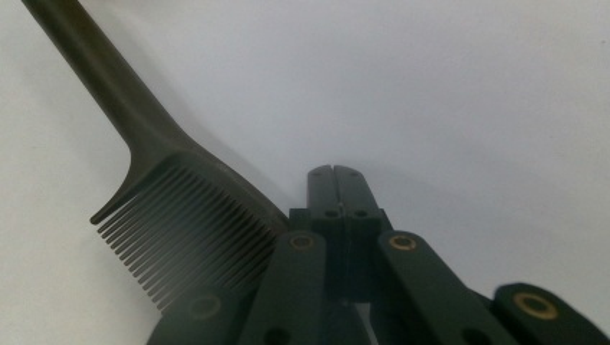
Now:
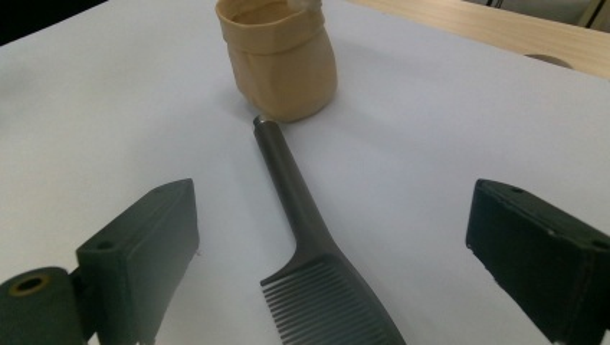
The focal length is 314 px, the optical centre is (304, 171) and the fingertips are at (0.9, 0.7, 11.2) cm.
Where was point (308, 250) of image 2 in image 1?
[150, 153]
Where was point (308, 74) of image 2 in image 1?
out of view
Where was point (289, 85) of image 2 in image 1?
out of view
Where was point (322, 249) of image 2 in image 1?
[169, 146]
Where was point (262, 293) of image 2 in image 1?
[98, 234]
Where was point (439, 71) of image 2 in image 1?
out of view
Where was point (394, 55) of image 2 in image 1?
out of view
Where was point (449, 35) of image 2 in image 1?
out of view
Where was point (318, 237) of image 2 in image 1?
[159, 131]
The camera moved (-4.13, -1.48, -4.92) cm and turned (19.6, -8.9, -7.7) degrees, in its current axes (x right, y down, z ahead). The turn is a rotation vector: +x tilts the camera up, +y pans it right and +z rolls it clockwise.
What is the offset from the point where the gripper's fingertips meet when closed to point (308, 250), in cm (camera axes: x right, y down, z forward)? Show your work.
Match in image 1: (150, 153)
Lens distortion: small
With the camera's turn undone = (150, 153) rotated by (-19.6, 8.9, 7.7) degrees = (200, 243)
Shift in x = 200 − 308 = -108 px
Pixels from centre = 200 − 304 = -104 px
Depth = (focal length × move right − pixels from centre × move ahead) ÷ shift = (314 × (-4.13) − (-104) × (-4.92)) ÷ (-108) = (-1296.82 − 511.68) ÷ (-108) = -1808.5 ÷ (-108) = 16.7 cm
Right of the camera = (x − centre x) × depth ÷ focal length = (308 − 304) × 16.7 ÷ 314 = 0.2 cm
Down from the camera = (y − centre y) × depth ÷ focal length = (250 − 171) × 16.7 ÷ 314 = 4.2 cm
From the fingertips = (right, down, depth) − fingertips = (0.2, 4.2, 16.7) − (0.9, 0.7, 11.2) = (-0.7, 3.5, 5.5) cm
Between the fingers? no
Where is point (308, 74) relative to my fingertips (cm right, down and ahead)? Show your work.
Match in image 1: out of view, so can't triangulate
Estimated depth ≈ 21.7 cm
Right of the camera = (x − centre x) × depth ÷ focal length = (308 − 304) × 21.7 ÷ 314 = 0.3 cm
Down from the camera = (y − centre y) × depth ÷ focal length = (74 − 171) × 21.7 ÷ 314 = -6.7 cm
From the fingertips = (right, down, depth) − fingertips = (0.3, -6.7, 21.7) − (0.9, 0.7, 11.2) = (-0.6, -7.4, 10.5) cm
Between the fingers? no
